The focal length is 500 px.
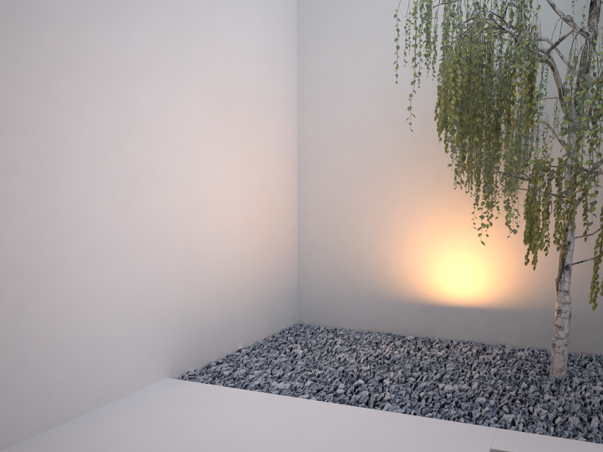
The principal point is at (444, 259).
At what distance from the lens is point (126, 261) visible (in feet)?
9.15

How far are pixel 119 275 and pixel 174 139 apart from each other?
88 cm

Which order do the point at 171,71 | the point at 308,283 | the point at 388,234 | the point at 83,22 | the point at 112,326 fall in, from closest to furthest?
1. the point at 83,22
2. the point at 112,326
3. the point at 171,71
4. the point at 388,234
5. the point at 308,283

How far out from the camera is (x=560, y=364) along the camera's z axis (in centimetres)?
330

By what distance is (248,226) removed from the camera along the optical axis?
12.4 ft

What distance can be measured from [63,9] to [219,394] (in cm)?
213

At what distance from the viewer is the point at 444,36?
270cm

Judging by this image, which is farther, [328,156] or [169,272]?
[328,156]

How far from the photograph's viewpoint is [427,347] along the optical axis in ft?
12.9

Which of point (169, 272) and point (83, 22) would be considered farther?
point (169, 272)

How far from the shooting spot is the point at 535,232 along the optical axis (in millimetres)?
2406

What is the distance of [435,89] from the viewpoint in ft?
12.8

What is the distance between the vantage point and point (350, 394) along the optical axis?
3027mm

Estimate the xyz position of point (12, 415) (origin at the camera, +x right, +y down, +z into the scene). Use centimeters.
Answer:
(-196, 72, 228)

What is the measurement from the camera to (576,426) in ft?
8.68

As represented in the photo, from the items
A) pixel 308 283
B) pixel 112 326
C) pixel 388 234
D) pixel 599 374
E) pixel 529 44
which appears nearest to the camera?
pixel 529 44

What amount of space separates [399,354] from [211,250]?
1545 mm

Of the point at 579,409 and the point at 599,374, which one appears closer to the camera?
the point at 579,409

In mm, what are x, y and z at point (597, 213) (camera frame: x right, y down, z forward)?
(1159, -344, 3688)

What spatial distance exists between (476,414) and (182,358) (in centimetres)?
197

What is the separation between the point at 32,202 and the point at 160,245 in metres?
0.76

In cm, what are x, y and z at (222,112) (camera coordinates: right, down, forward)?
(-153, -102, 342)

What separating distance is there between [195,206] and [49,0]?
130 centimetres
